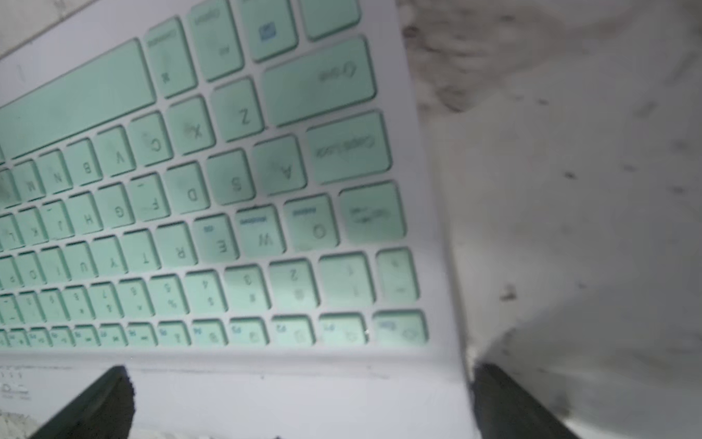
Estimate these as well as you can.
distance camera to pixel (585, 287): 9.5 cm
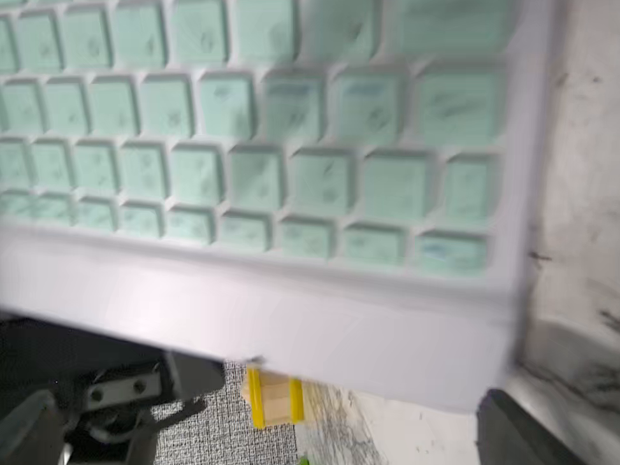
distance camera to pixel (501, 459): 9.5 cm
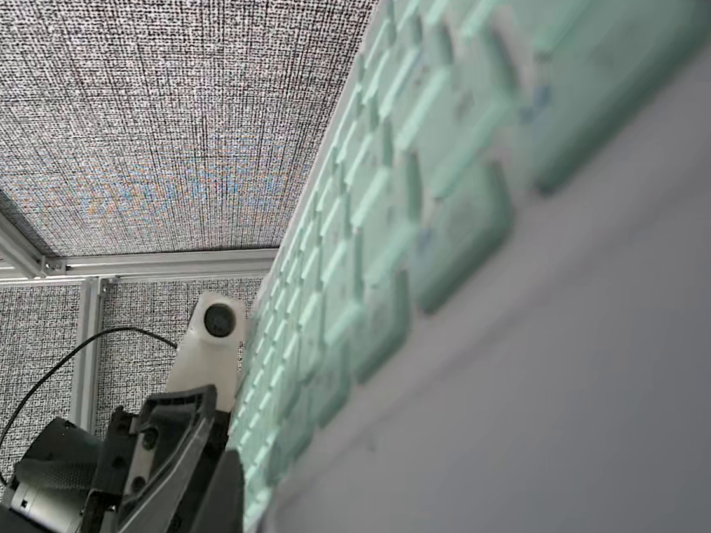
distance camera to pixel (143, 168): 46.9 cm
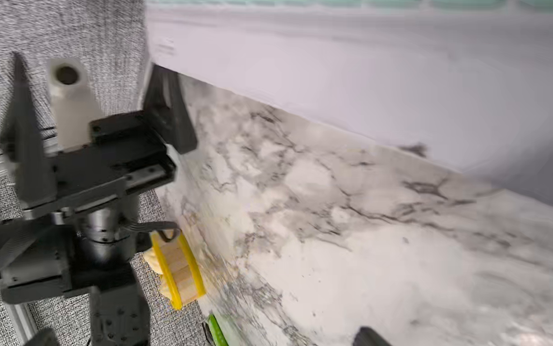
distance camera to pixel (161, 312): 74.9 cm
